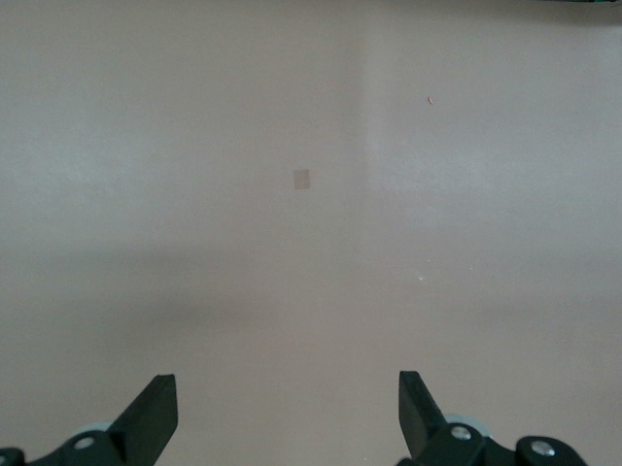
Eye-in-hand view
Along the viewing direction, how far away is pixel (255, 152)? That's 567 mm.
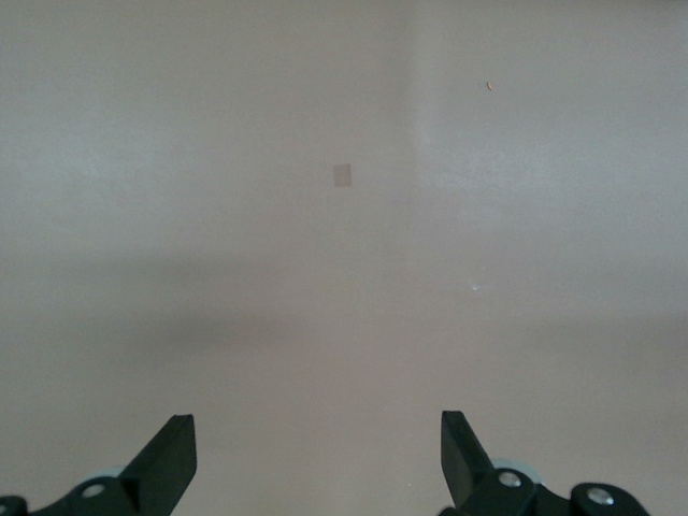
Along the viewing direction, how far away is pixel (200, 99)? That's 544 mm.
